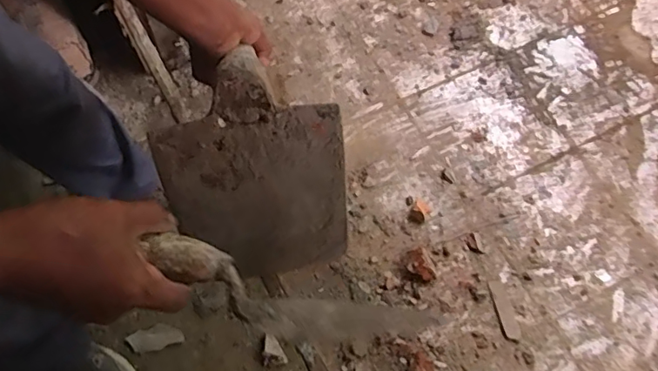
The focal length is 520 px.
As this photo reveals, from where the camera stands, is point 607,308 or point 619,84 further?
point 619,84

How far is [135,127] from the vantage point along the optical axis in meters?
1.170

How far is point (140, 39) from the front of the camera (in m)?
0.710

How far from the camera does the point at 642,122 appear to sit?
1218 mm

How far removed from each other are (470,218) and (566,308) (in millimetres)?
259

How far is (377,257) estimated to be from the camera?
42.26 inches

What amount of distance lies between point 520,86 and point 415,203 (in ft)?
1.359

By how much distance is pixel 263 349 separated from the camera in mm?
959

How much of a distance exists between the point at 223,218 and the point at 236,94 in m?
0.129

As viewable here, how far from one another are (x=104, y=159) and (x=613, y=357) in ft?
3.348

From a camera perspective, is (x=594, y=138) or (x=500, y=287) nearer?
(x=500, y=287)

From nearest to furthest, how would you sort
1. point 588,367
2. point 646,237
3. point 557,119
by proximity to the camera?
point 588,367
point 646,237
point 557,119

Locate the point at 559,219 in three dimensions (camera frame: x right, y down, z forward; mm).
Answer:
(500, 73, 1131)

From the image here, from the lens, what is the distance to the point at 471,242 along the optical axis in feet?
3.597

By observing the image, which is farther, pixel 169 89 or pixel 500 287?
pixel 500 287

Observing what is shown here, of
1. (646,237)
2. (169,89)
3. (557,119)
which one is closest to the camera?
(169,89)

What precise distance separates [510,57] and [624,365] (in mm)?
739

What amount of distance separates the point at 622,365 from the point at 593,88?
0.644 meters

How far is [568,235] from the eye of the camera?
111.4 cm

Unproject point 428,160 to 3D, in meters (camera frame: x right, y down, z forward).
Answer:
(0.227, -0.056, 1.185)

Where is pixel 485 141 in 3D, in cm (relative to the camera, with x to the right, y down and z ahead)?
(36.1, -10.2, 120.4)

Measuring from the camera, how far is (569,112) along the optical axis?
1.236 meters

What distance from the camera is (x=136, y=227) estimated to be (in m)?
0.353
